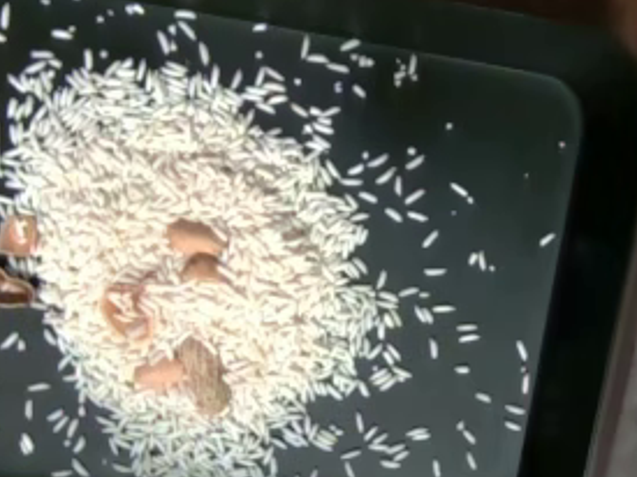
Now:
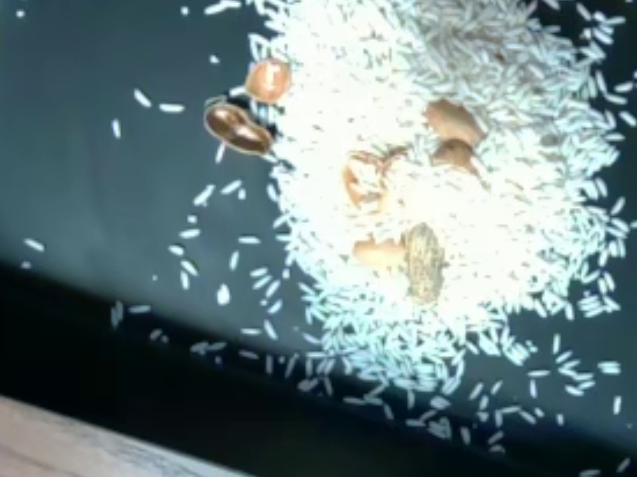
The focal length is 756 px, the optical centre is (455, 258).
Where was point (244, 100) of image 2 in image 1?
[1, 258]
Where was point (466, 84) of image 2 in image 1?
[198, 200]
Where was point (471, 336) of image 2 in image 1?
[275, 433]
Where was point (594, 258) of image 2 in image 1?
[372, 333]
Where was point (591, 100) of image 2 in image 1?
[328, 188]
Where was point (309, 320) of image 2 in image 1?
[115, 451]
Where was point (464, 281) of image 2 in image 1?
[250, 382]
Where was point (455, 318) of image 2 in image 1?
[253, 419]
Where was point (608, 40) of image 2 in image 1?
[328, 130]
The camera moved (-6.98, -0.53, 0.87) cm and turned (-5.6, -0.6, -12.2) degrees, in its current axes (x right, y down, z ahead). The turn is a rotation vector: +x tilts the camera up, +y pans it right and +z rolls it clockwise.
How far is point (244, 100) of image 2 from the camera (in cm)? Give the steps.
Same point in image 1: (1, 258)
Lens distortion: small
With the camera's turn undone = (1, 258) rotated by (5.6, 0.6, 12.2) degrees = (25, 89)
Disparity in x = 25 − 244 = -219 px
Pixels from centre = 25 − 455 = -430 px
Depth = (focal length × move right − pixels from centre × move ahead) ÷ disparity = (756 × (-6.98) − (-430) × 0.87) ÷ (-219) = (-5276.88 − (-374.1)) ÷ (-219) = -4902.78 ÷ (-219) = 22.4 cm
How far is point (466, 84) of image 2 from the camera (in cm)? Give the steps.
Same point in image 1: (198, 200)
Lens distortion: small
With the camera's turn undone = (198, 200) rotated by (5.6, 0.6, 12.2) degrees = (229, 73)
Disparity in x = 229 − 466 = -237 px
Pixels from centre = 229 − 455 = -226 px
Depth = (focal length × move right − pixels from centre × move ahead) ÷ disparity = (756 × (-6.98) − (-226) × 0.87) ÷ (-237) = (-5276.88 − (-196.62)) ÷ (-237) = -5080.26 ÷ (-237) = 21.4 cm
